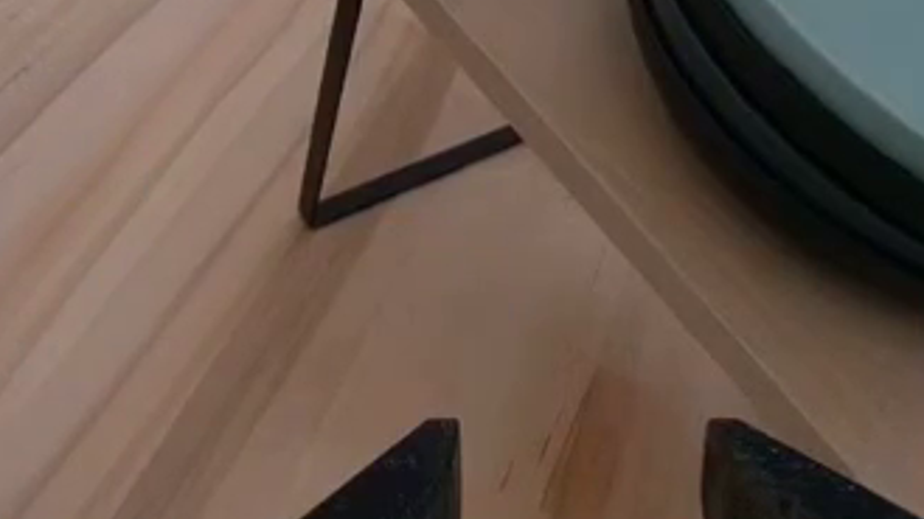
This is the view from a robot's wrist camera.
[INFO] offset from gripper axis to the matte black round plate at (762, 147): Right 5.0 cm, up 1.7 cm
[INFO] tool tip to the matte black round plate at (762, 147) along axis: 12.8 cm
